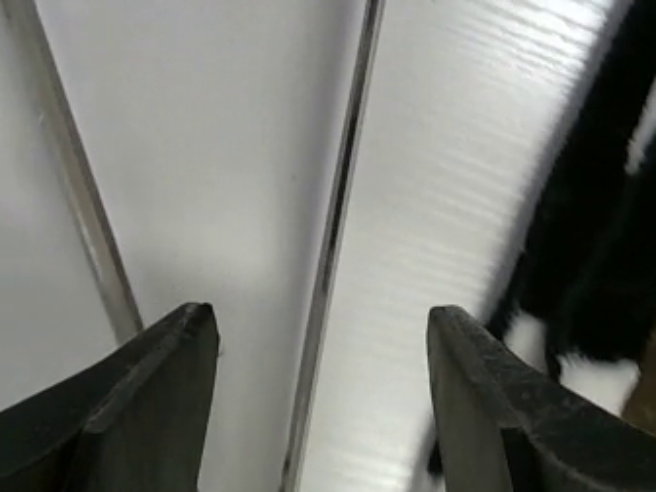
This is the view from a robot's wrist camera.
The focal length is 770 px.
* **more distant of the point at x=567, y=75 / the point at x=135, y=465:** the point at x=567, y=75
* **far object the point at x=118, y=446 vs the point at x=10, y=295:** the point at x=10, y=295
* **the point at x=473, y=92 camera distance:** 20.8 cm
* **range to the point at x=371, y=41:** 20.6 cm
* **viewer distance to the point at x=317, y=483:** 22.1 cm
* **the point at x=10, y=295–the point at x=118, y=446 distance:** 14.1 cm
